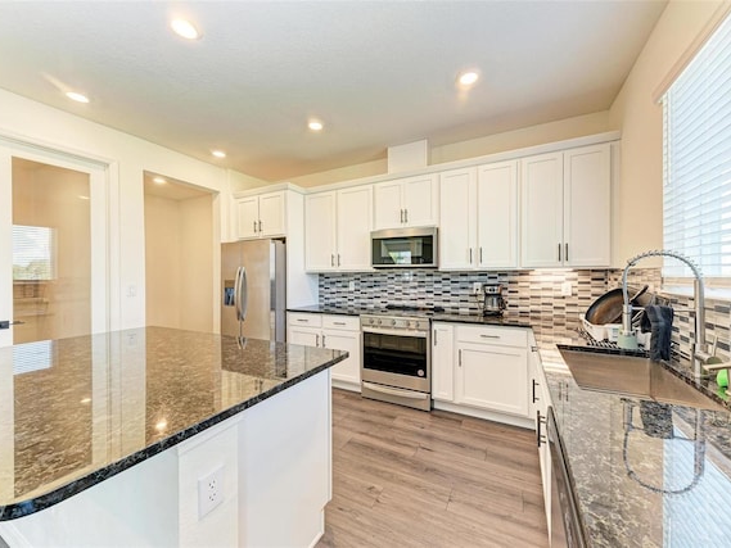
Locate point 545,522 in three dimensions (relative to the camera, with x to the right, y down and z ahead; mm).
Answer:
(915, 1265, 1545)

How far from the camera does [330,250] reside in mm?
3695

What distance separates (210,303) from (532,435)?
451cm

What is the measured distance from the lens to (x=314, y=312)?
3445 mm

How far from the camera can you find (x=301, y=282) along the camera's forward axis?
386 centimetres

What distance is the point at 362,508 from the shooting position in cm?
167

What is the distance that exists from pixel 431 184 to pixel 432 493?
8.33 ft

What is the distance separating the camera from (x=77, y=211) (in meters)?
2.85

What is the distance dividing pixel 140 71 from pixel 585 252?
3552 millimetres

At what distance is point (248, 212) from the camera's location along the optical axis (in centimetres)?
398

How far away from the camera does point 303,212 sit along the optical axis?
386cm

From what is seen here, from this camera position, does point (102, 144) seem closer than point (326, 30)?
No

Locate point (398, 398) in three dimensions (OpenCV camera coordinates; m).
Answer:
(0.33, 1.20, 2.96)

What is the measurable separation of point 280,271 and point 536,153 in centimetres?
283

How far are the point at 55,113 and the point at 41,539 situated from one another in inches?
127

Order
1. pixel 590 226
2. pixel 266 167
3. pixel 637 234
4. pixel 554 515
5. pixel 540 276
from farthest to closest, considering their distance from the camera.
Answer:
pixel 266 167 > pixel 540 276 > pixel 590 226 > pixel 637 234 > pixel 554 515

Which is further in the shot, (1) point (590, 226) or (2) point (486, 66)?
(1) point (590, 226)

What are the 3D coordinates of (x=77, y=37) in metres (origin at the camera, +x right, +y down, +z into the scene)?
(-1.69, -1.39, 1.86)

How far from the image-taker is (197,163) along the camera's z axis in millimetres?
3732

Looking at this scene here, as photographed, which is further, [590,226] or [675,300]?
[590,226]

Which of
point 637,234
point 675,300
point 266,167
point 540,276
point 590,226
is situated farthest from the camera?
point 266,167

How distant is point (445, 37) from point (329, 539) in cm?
277

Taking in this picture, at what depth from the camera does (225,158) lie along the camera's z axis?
373cm
